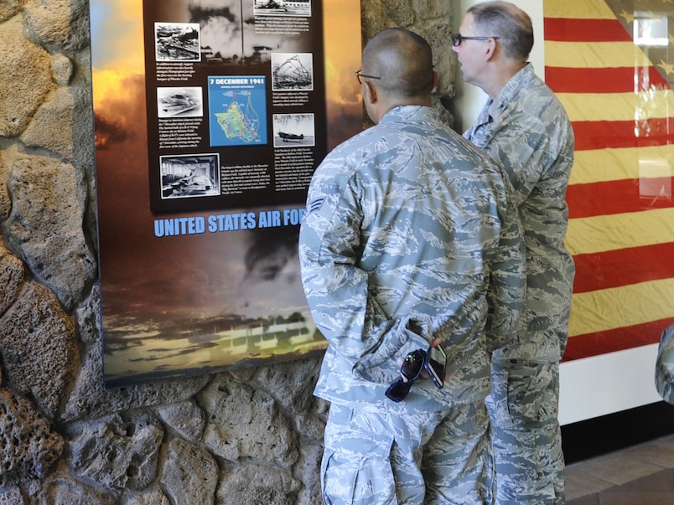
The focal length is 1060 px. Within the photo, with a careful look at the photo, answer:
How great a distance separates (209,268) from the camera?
366 centimetres

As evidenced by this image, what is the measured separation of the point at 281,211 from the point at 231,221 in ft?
0.67

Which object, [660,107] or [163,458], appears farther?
[660,107]

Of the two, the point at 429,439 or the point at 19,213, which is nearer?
the point at 429,439

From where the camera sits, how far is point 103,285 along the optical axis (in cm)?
347

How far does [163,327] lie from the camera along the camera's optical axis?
3584mm

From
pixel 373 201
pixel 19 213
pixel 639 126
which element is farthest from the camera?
pixel 639 126

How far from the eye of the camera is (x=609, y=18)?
5010 mm

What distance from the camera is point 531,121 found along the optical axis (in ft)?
10.2

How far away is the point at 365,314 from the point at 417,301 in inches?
5.2

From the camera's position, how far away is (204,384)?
3.76 metres

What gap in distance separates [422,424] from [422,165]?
2.04ft

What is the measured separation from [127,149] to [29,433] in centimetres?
96

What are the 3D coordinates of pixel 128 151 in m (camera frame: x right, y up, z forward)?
(-0.69, 0.34, 3.47)

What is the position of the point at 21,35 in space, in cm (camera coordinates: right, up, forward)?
(-100, 69, 332)

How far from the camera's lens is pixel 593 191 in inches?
199

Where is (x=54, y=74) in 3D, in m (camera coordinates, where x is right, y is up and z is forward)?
(-0.91, 0.58, 3.39)

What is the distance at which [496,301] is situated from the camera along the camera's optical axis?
2.76 meters

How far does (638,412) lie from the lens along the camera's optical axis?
16.4ft

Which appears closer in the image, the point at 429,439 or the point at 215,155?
the point at 429,439

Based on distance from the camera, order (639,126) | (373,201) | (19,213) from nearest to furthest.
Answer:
(373,201), (19,213), (639,126)

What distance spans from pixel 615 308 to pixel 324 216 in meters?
2.91

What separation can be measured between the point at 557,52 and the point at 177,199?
6.74ft
